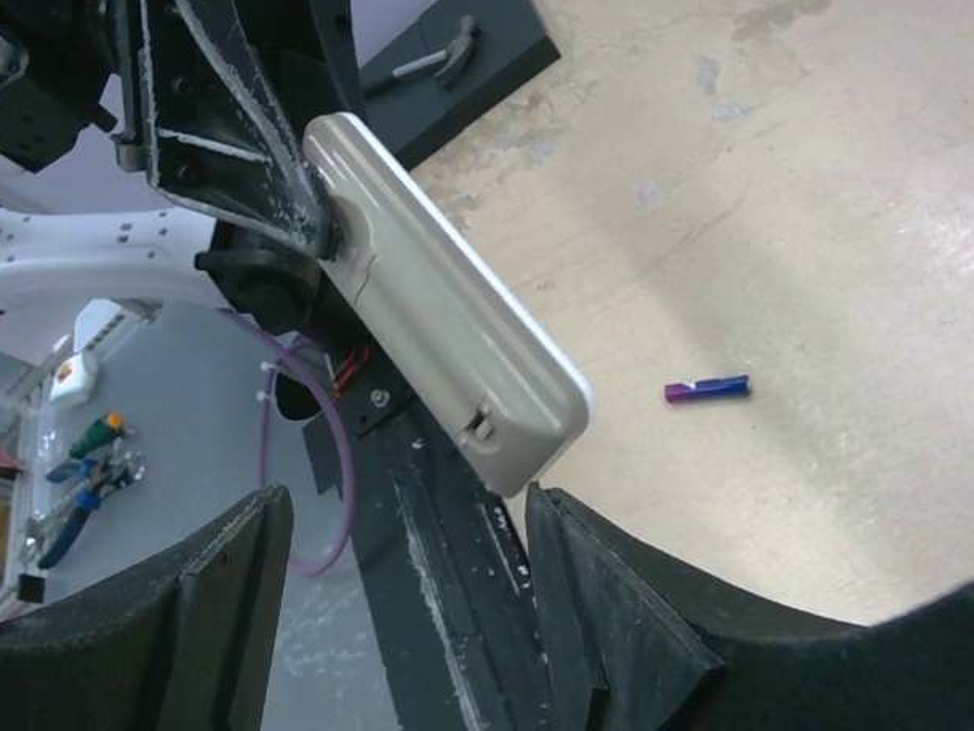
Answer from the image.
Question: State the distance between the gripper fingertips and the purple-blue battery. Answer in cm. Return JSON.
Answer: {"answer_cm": 27}

